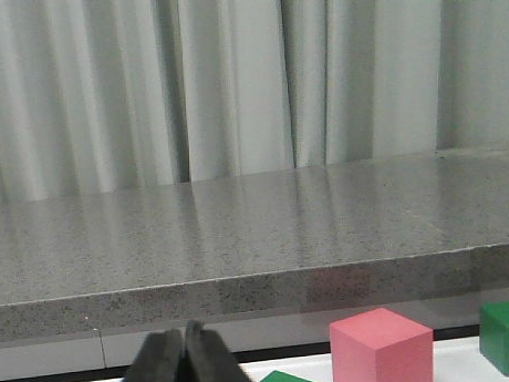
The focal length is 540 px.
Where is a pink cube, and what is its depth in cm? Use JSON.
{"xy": [383, 349], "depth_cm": 44.6}
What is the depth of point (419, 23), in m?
1.09
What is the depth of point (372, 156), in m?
1.22
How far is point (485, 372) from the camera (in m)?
0.49
